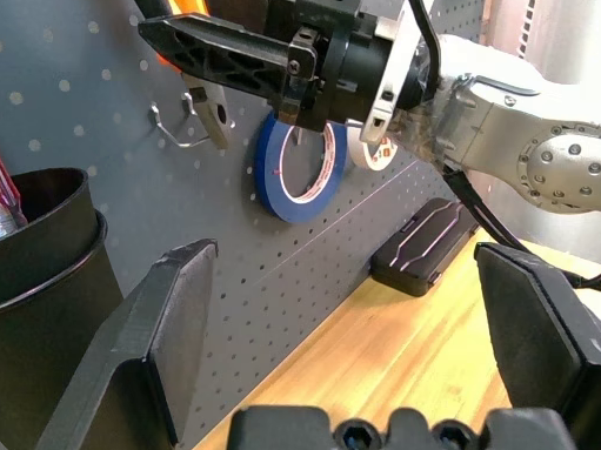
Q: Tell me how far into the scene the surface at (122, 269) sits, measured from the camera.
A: ~12.1 inches.
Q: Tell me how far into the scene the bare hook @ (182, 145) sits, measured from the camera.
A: ~12.4 inches.
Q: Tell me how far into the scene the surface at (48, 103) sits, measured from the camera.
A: ~9.5 inches.
